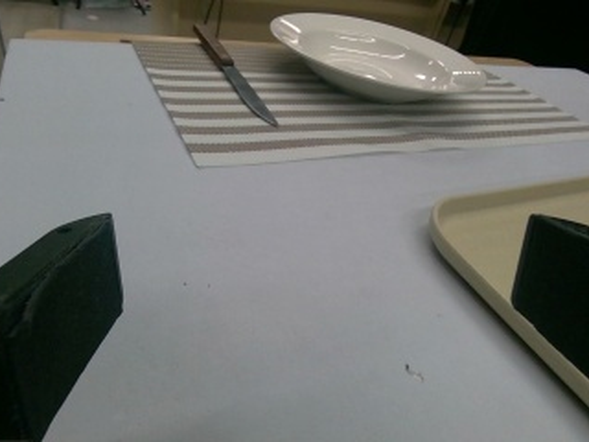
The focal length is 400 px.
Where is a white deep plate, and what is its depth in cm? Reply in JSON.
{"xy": [392, 67], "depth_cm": 42.9}
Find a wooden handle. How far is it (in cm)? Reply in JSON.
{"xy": [221, 58], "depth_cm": 36.0}
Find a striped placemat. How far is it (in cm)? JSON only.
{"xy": [335, 124], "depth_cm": 31.5}
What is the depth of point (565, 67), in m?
1.133
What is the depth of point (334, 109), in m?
0.337
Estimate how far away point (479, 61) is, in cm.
64.5
